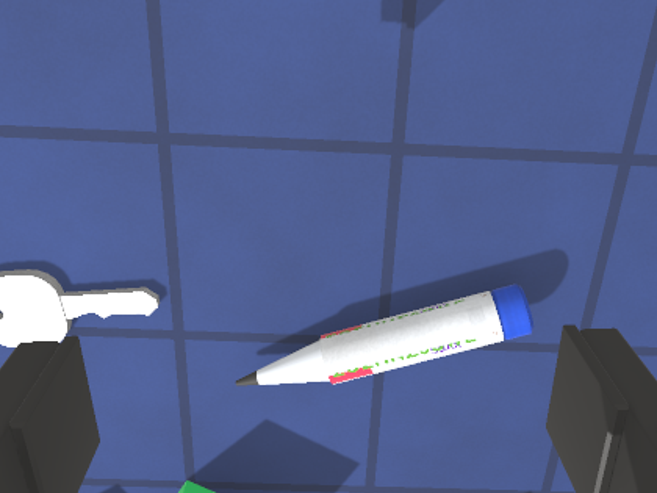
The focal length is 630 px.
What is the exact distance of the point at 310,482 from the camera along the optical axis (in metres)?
0.210

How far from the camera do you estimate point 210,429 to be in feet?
0.659

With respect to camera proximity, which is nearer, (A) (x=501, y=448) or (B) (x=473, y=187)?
(B) (x=473, y=187)

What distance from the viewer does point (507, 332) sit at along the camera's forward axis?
16.5 centimetres

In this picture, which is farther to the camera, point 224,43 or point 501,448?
point 501,448

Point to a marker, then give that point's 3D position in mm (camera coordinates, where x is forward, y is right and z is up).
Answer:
(404, 340), at (169, 21, -25)

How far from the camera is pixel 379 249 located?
17.1 cm

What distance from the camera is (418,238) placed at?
169 mm

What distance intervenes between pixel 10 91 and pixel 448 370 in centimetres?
14.0

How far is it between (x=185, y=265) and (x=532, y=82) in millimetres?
103

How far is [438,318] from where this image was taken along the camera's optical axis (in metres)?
0.168

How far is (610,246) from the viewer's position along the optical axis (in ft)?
0.554

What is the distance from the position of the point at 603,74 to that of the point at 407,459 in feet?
0.430

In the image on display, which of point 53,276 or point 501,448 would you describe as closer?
point 53,276

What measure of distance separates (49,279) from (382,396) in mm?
102

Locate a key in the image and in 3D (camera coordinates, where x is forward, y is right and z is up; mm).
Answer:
(47, 305), at (178, -78, -16)

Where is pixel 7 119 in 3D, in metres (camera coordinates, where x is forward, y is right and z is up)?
(0.158, -0.080, 0.031)

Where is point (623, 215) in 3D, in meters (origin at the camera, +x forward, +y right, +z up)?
(0.164, 0.079, 0.008)

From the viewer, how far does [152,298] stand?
0.578 feet
